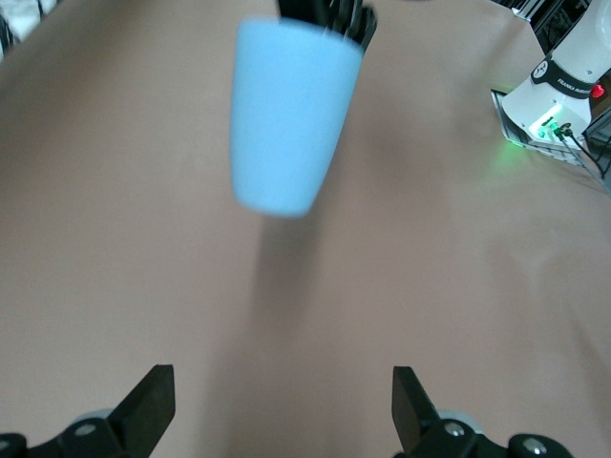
What's the image-vertical offset of the cup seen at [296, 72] from the gripper's line in the wrist camera? Report lengths in centimetres.
Answer: up: 15 centimeters
Suppose you drive the end effector forward by 3.5 centimeters. Would you still come up short of the cup? Reply YES or NO.
Answer: YES
